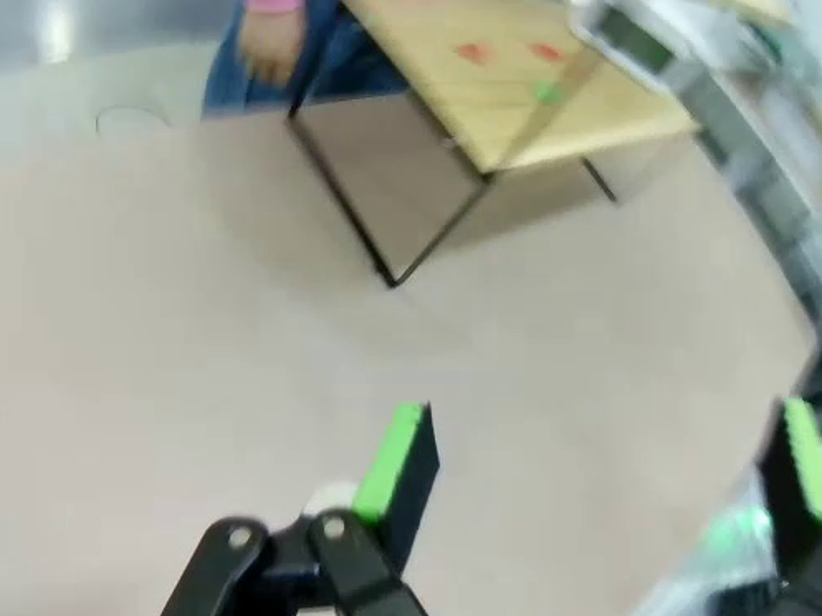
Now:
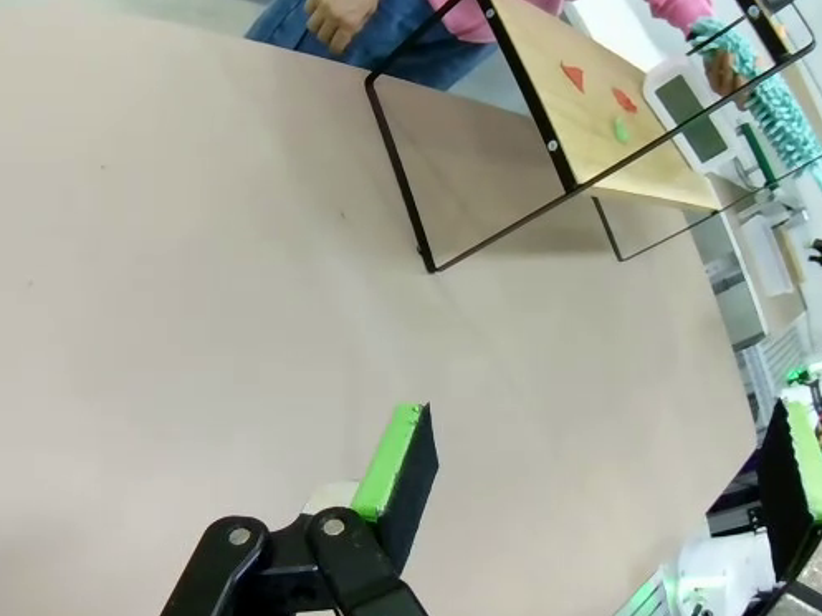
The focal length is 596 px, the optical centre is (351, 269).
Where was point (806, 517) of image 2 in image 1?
on the gripper
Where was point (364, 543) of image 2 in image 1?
on the gripper
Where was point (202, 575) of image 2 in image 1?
on the gripper
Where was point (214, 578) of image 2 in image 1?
on the gripper
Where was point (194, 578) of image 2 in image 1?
on the gripper
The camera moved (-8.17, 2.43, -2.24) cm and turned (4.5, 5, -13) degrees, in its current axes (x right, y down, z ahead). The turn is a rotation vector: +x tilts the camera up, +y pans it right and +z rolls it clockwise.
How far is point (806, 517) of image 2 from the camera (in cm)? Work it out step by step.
Same point in image 1: it moves with the camera, so can't triangulate
Estimated depth ~ 8.5 cm
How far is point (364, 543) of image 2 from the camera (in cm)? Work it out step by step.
Same point in image 1: it moves with the camera, so can't triangulate
Estimated depth ~ 9.1 cm
